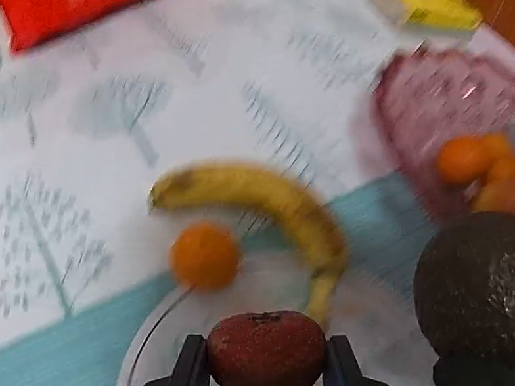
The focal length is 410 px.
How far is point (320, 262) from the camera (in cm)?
24.5
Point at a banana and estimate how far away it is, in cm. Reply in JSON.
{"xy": [253, 188], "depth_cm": 25.8}
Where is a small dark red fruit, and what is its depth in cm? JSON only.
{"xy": [263, 359], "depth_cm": 10.5}
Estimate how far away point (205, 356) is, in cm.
11.0
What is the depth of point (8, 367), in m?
0.205
